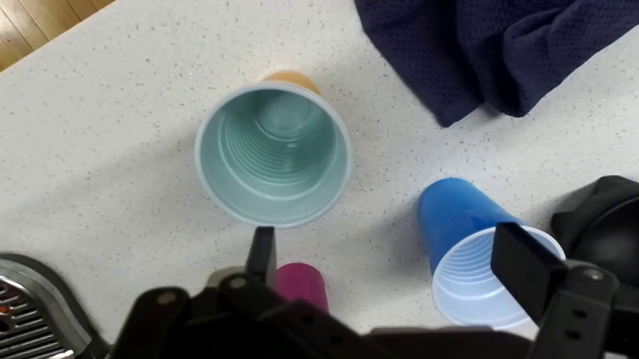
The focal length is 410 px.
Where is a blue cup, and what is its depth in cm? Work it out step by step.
Position in the image: (461, 215)
Endpoints: (439, 310), (505, 210)
Apparent size = √((505 − 439)² + (310 − 210)²) = 120 px
Physical size ≈ 8.7 cm
Distance from the camera = focal length × physical size / apparent size = 410 × 8.7 / 120 = 29.7 cm
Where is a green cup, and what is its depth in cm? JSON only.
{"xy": [274, 147], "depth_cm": 33.8}
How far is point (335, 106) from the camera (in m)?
0.348
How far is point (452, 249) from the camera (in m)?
0.268
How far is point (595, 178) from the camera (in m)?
0.375
